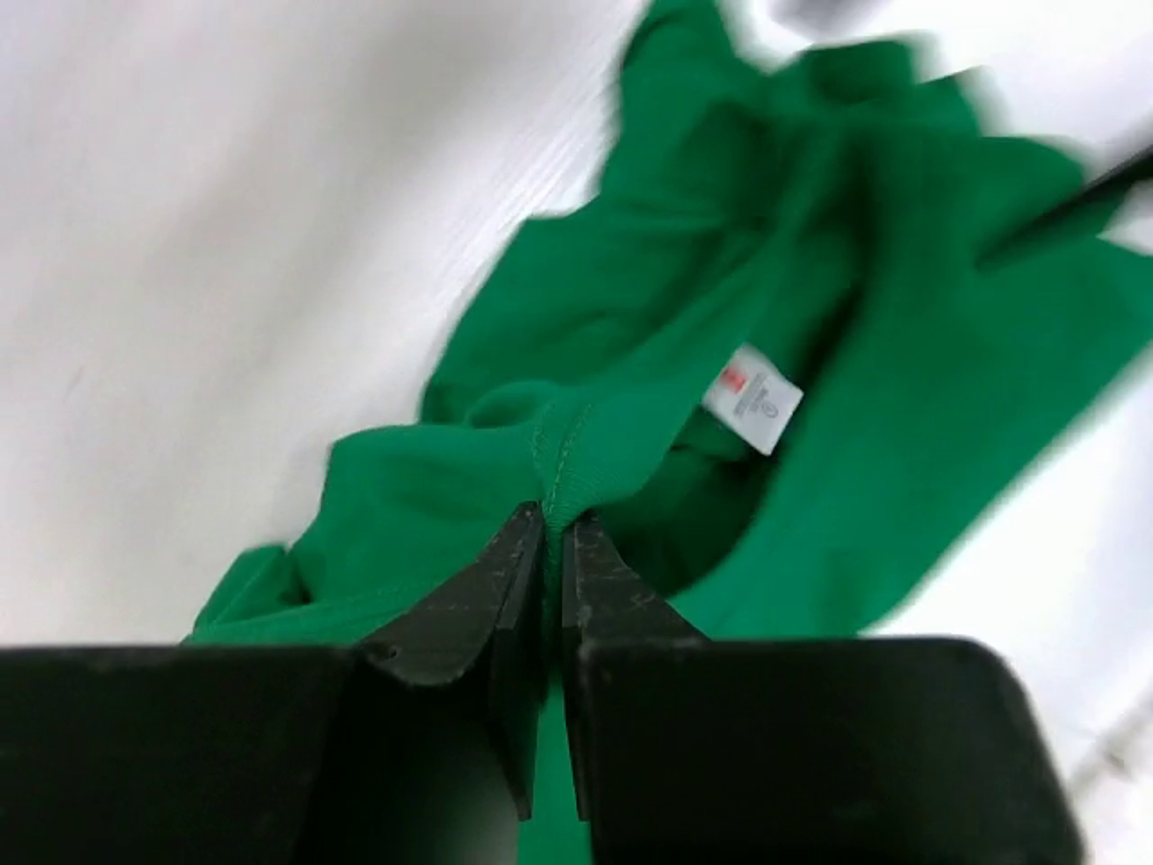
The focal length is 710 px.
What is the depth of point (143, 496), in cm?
29.3
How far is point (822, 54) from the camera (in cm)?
24.8
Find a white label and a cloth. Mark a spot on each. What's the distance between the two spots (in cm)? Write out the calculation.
White label: pixel (750, 397), depth ≈ 24.7 cm
Cloth: pixel (811, 211), depth ≈ 24.0 cm
Offset across the image ≈ 6.6 cm
Depth offset = 24.7 - 24.0 = 0.7 cm
Distance = √(offset across the image² + depth offset²) = √(6.6² + 0.7²) = 6.6 cm
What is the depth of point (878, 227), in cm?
23.6
